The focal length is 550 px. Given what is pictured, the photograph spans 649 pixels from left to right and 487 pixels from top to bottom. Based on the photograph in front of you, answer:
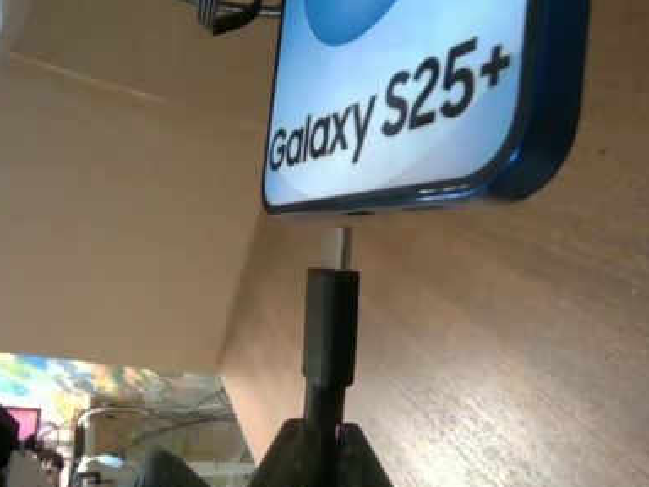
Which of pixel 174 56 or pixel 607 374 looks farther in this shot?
pixel 174 56

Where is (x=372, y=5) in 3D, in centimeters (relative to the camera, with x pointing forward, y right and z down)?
(8.8, 0.8, -3.8)

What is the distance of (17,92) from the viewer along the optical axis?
68.1cm

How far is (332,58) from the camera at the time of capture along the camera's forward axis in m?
0.098

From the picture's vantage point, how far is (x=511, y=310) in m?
0.359

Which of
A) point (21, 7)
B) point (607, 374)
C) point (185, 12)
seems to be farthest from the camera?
point (185, 12)

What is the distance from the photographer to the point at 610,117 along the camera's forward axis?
1.043 feet

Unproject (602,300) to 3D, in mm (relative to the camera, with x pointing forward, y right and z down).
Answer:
(301, 154, 31)

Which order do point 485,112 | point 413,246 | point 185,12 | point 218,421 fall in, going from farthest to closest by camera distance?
point 218,421, point 185,12, point 413,246, point 485,112

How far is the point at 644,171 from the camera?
0.293 metres

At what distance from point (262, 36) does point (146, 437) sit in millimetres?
2266

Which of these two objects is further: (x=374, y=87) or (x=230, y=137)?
(x=230, y=137)

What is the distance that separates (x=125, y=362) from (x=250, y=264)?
0.802ft

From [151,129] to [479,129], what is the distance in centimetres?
74.5

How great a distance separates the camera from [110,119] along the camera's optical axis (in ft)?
2.385

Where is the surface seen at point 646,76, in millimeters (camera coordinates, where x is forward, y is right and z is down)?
(303, 180, -93)

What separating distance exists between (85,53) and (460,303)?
1.875 feet

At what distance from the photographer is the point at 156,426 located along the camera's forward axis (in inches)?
101.30

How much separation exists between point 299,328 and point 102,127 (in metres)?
0.377

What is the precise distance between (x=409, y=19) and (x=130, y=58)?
71.9 cm

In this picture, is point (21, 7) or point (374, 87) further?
point (21, 7)

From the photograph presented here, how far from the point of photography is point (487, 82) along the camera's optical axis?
62mm

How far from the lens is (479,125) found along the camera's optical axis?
6.2 cm
